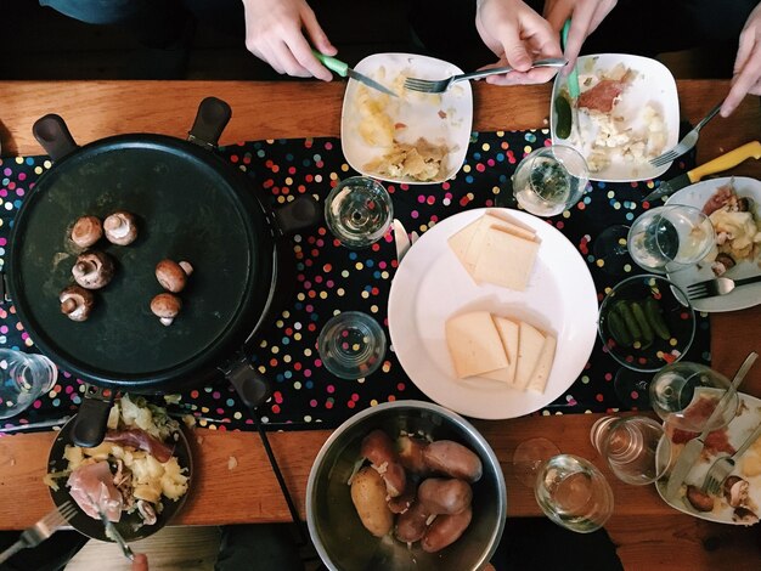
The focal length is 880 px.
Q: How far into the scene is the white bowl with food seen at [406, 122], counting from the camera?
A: 1181 millimeters
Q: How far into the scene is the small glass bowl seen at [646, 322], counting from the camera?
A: 1143 millimeters
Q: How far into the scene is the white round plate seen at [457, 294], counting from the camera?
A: 1156 millimeters
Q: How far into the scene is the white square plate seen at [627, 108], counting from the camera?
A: 1194 millimeters
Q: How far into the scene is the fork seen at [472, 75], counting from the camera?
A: 1132 millimeters
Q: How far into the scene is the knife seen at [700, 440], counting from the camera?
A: 1129 millimeters
